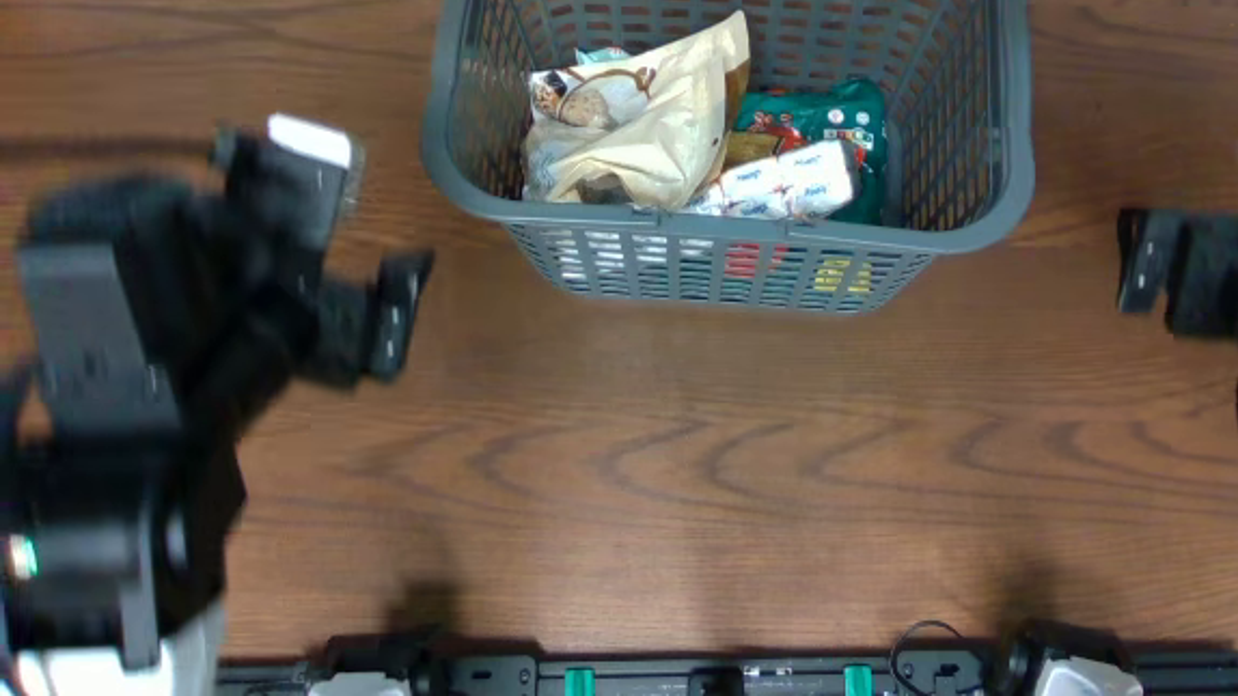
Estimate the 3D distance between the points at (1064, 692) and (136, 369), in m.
0.584
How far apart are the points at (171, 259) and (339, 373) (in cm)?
14.6
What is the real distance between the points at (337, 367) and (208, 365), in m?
0.096
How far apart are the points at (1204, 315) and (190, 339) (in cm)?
51.6
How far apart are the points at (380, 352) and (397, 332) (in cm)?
1.7
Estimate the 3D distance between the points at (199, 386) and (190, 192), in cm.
8.1
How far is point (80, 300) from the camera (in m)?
0.355
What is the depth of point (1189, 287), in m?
0.549
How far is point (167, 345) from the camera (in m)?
0.386
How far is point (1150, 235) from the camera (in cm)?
55.9
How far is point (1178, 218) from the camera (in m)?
0.552
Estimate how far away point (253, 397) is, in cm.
43.7
